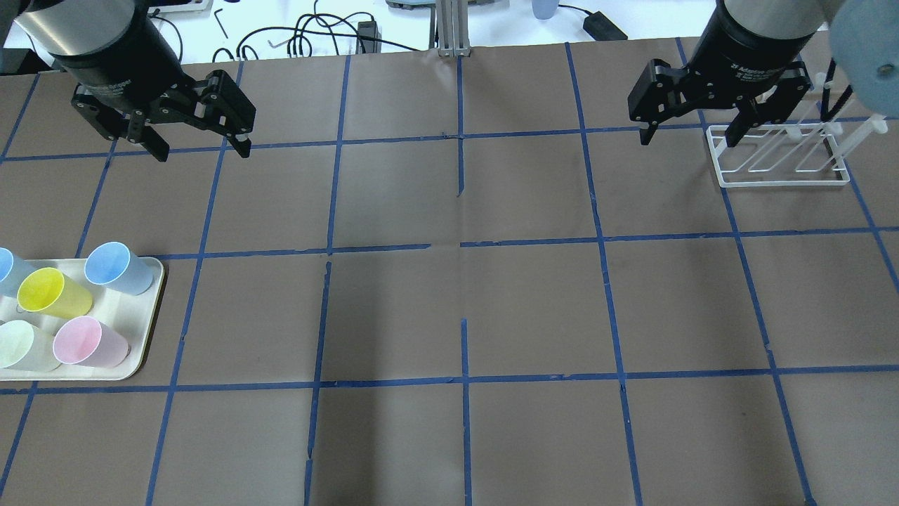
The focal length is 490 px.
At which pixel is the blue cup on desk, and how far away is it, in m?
(542, 9), 1.176 m
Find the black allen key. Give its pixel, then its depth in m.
(218, 10), 1.291 m
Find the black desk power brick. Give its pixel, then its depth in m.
(595, 24), 1.159 m
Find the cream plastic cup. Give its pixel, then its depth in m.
(24, 346), 0.773 m
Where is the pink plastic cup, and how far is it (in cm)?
(85, 340), 80.7 cm
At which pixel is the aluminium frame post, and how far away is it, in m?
(452, 15), 0.970 m
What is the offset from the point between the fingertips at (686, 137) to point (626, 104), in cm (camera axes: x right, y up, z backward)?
-8.3, 2.2, 4.7
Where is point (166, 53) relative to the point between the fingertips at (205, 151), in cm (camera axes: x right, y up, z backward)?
2.7, 5.7, 11.9
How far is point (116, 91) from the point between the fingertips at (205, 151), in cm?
13.8
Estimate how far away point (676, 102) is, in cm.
48.2
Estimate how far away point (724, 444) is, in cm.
72.7
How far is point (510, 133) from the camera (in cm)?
97.9
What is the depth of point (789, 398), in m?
0.748
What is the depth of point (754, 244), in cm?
85.8
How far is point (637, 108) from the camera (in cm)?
48.4
